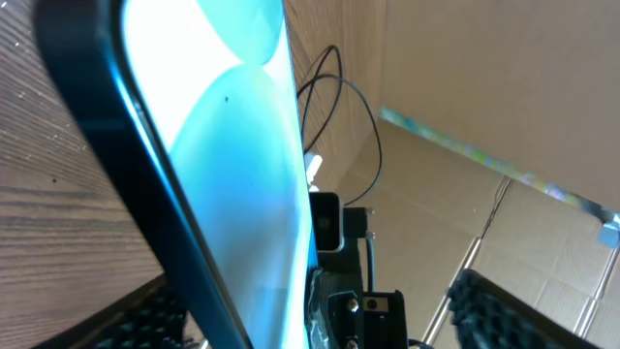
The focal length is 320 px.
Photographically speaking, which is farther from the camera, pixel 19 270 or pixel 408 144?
pixel 408 144

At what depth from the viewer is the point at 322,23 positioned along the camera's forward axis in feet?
1.461

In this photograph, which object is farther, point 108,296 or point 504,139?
point 504,139

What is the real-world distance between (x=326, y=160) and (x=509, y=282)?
24.45 inches

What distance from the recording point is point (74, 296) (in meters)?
0.288

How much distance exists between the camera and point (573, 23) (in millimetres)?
485

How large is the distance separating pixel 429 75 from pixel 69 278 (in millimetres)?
776

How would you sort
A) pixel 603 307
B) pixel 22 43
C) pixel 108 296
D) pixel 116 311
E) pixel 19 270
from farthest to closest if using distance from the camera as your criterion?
pixel 603 307 → pixel 108 296 → pixel 19 270 → pixel 22 43 → pixel 116 311

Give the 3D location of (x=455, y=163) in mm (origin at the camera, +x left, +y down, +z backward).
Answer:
(-459, -37, -994)

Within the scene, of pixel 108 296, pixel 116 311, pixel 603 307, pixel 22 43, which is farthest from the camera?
pixel 603 307

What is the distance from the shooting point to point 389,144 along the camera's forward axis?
1055 millimetres

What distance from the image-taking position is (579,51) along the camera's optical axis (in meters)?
0.521

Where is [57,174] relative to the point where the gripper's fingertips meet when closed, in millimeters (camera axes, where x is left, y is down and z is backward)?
(180, -34, -128)

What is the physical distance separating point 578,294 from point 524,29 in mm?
733

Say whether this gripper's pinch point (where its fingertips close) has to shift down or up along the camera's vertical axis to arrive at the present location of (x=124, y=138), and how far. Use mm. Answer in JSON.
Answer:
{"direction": "up", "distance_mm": 38}

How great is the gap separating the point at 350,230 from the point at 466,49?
0.585 meters

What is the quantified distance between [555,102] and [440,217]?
43.5cm

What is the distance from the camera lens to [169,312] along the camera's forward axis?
8.0 centimetres

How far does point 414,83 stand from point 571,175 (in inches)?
19.12

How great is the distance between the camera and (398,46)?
72.8 cm

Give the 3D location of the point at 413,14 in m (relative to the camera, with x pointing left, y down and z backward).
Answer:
(-0.204, -0.322, -0.624)

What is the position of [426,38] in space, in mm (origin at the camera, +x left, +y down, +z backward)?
(-246, -290, -664)

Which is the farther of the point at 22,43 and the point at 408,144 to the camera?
the point at 408,144

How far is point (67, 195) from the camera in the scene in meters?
0.237

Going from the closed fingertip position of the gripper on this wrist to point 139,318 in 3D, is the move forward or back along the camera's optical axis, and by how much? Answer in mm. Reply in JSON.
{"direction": "back", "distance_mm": 27}

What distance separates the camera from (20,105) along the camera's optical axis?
18.6cm

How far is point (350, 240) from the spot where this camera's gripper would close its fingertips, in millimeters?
127
